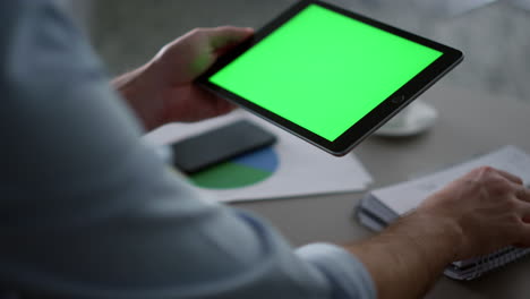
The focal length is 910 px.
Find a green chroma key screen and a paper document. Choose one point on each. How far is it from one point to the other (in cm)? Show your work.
Green chroma key screen: at (323, 70), depth: about 92.4 cm
Paper document: at (290, 164), depth: about 101.7 cm
Difference across the image: about 10.2 cm
Depth difference = 101.7 - 92.4 = 9.3 cm
Straight-line distance = sqrt(difference across the image^2 + depth difference^2) = sqrt(10.2^2 + 9.3^2) = 13.8 cm
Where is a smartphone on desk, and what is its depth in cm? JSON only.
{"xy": [220, 145], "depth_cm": 102.5}
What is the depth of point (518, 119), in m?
1.096
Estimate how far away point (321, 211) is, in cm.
94.3
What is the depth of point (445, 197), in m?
0.865
